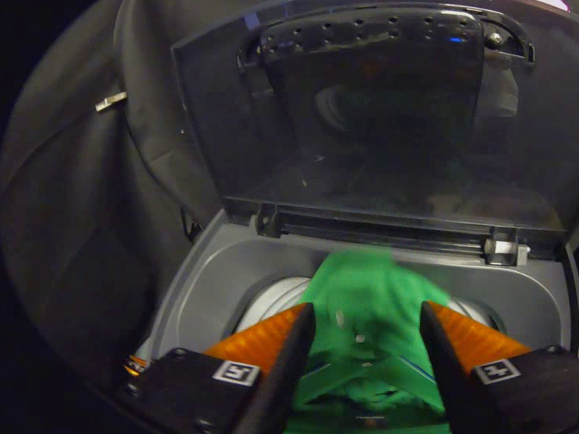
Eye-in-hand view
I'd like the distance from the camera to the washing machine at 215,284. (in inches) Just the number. 10.1
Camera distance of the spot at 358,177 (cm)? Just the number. 19.5
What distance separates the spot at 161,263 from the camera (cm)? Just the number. 97.6
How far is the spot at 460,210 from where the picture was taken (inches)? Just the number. 6.6
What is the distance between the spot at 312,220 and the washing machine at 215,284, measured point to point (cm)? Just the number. 13.0
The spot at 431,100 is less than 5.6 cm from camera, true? No.
